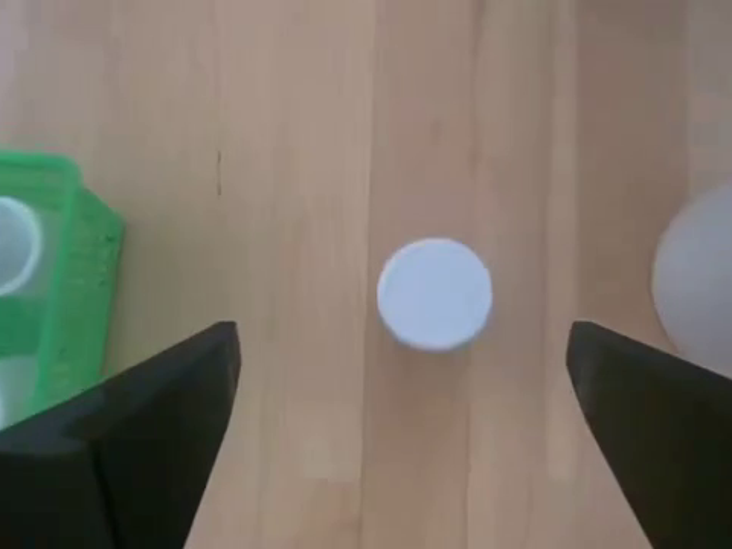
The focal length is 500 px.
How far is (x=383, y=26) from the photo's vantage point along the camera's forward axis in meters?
0.241

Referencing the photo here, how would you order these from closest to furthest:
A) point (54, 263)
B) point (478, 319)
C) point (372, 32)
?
1. point (478, 319)
2. point (54, 263)
3. point (372, 32)

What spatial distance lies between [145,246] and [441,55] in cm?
17.3

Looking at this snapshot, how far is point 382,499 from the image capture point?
22.9 cm

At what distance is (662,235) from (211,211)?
8.41 inches

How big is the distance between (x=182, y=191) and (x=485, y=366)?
17.0 cm

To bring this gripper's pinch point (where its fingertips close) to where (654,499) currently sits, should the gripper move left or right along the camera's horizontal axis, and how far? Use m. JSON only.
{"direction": "right", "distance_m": 0.040}

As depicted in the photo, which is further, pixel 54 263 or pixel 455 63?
pixel 455 63

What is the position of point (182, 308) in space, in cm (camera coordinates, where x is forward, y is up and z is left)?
(24.0, -1.7, 9.1)

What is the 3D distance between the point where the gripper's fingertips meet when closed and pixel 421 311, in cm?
5.5

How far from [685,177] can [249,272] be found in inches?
8.27

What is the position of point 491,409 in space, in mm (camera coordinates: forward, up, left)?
(230, -62, -58)

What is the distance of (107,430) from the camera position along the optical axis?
0.205 ft

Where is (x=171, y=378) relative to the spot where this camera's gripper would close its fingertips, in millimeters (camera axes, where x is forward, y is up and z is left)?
(-31, 2, 39)

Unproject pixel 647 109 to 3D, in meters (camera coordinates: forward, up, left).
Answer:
(0.231, 0.077, -0.130)

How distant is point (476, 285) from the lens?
160mm

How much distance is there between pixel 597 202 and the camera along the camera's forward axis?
0.231 meters

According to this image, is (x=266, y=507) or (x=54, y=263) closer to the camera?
(x=54, y=263)

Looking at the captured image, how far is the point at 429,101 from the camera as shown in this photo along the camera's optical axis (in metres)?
0.238

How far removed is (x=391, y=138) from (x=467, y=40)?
0.060 m

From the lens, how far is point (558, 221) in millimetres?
232

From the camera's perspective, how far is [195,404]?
0.086 m

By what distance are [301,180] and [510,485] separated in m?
0.173

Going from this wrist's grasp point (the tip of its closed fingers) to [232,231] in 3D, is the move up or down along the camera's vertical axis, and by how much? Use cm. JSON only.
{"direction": "up", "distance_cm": 4.0}

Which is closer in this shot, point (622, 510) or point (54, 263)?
point (54, 263)

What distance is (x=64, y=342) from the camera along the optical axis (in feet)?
0.650

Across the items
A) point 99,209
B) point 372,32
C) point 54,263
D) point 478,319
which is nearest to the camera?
point 478,319
